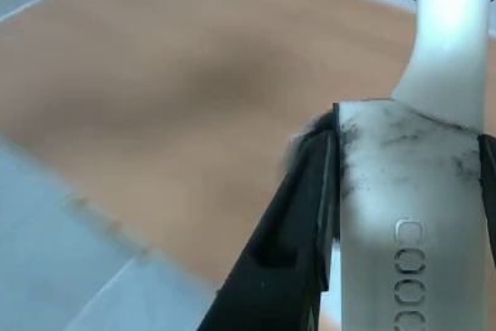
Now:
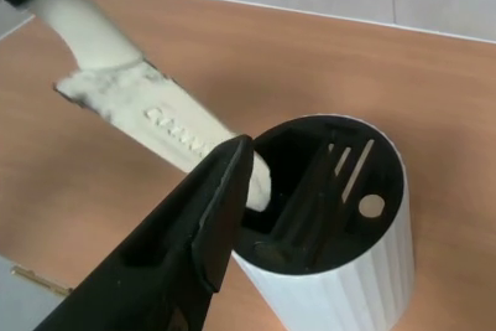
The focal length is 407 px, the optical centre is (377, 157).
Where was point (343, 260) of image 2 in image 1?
hidden
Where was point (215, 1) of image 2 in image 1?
out of view
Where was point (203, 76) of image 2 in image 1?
[268, 43]
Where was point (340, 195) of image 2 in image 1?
hidden
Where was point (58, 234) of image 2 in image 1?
[117, 171]
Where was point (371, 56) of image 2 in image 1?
hidden
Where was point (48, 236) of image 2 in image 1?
[108, 171]
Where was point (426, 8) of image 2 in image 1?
out of view
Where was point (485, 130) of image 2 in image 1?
out of view
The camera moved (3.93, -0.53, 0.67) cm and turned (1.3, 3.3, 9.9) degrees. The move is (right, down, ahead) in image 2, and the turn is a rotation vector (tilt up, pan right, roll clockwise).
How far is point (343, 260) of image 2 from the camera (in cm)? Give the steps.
In image 1: hidden, so can't triangulate
Depth ≈ 27.9 cm
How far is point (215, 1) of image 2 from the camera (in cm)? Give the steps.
In image 1: out of view, so can't triangulate
Depth ≈ 90.3 cm
